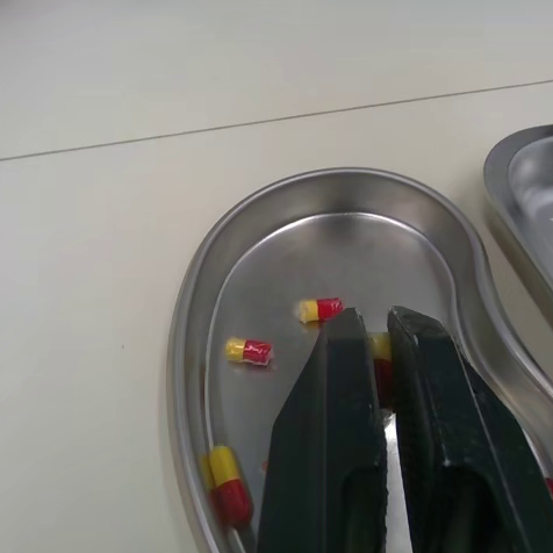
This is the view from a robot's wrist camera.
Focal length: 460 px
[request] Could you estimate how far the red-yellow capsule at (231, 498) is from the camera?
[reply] 0.129 meters
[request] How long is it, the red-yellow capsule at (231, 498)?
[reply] 0.023 meters
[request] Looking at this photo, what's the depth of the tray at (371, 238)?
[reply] 0.197 meters
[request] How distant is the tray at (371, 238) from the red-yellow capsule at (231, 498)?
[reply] 0.113 meters
